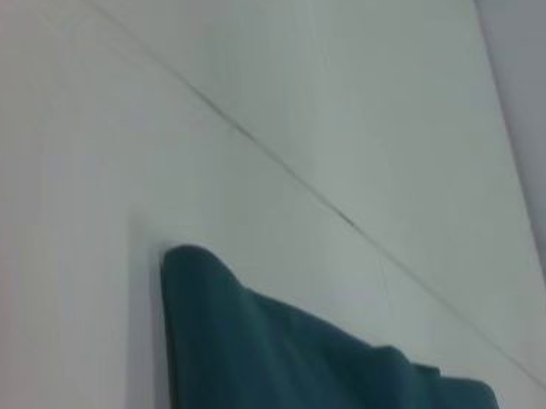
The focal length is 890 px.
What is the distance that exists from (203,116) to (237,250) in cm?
6.5

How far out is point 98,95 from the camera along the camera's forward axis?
0.340 m

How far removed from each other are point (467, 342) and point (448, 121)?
245 millimetres

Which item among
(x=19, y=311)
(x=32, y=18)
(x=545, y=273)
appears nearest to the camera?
(x=19, y=311)

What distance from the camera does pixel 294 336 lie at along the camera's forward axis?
0.380 m

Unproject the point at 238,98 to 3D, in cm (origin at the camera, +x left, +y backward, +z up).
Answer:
(1.7, -44.6, 5.3)

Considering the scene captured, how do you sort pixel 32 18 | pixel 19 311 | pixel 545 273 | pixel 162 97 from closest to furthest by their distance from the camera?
pixel 19 311
pixel 32 18
pixel 162 97
pixel 545 273

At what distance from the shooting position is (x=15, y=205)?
0.278m

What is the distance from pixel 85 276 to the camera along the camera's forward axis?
0.967 feet

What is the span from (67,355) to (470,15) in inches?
35.39

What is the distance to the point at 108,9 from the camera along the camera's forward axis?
14.54 inches

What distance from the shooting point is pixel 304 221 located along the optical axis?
46.2 centimetres

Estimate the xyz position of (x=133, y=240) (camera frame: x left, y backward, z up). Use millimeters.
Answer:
(51, -325, -13)

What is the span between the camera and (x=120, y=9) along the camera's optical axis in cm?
37.8

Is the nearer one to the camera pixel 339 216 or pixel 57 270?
pixel 57 270

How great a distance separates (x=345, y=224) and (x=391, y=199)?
3.75 inches

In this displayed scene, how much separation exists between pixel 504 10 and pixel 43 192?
899 millimetres

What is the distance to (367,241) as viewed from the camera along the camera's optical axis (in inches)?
20.77

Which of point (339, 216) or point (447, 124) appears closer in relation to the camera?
point (339, 216)

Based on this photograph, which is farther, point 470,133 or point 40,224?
point 470,133

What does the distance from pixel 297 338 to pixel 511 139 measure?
0.701 metres

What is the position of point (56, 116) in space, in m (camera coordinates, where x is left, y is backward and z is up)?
(0.076, -0.312, 0.031)

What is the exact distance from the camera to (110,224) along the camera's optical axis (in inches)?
12.43
